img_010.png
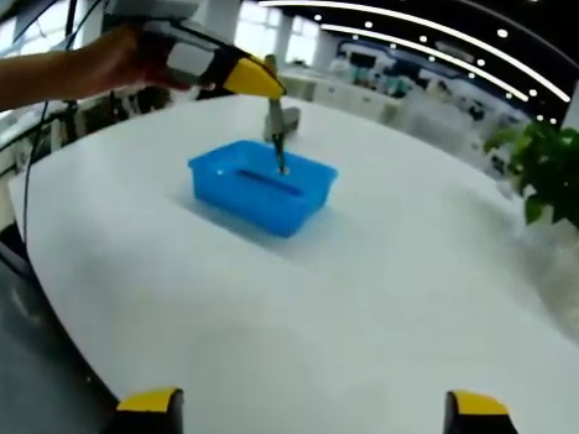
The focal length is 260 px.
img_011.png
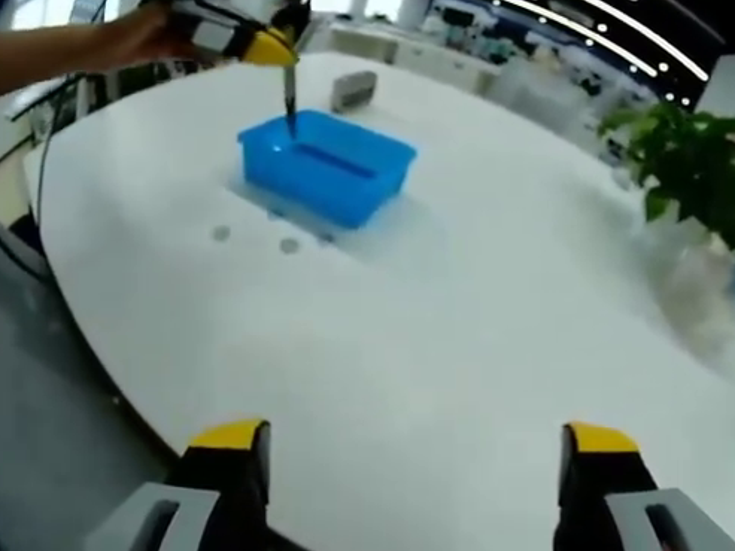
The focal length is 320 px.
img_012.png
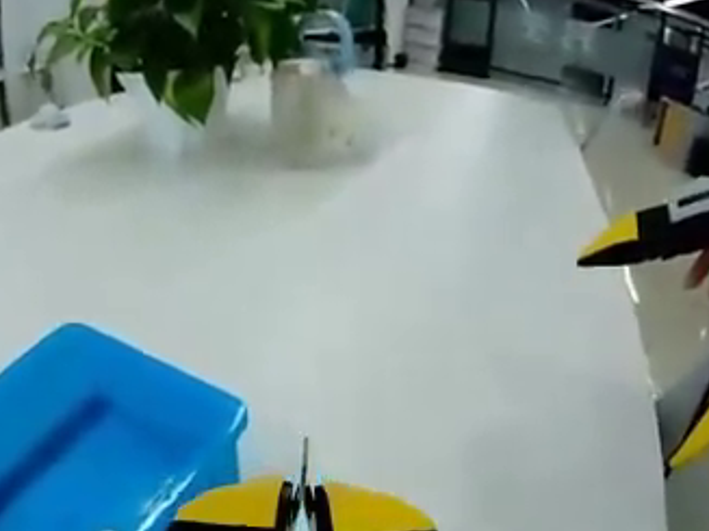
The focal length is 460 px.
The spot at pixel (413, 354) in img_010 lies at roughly 191 millimeters from the camera.
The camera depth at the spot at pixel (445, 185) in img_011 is 395 millimeters.
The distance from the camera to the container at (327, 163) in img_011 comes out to 374 millimeters.
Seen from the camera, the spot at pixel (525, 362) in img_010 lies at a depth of 176 millimeters.
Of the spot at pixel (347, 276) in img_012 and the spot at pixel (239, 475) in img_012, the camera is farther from the spot at pixel (347, 276) in img_012.
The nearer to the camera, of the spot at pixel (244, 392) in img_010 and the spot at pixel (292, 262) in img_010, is the spot at pixel (244, 392) in img_010.
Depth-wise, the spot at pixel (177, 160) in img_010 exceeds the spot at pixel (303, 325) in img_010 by 243 millimeters.
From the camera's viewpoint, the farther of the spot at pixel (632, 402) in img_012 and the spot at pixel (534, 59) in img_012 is the spot at pixel (534, 59) in img_012.
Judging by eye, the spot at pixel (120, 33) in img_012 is 477 millimeters from the camera.
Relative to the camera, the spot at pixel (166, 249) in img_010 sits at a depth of 261 millimeters.
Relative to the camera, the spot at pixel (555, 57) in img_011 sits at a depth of 3338 millimeters.
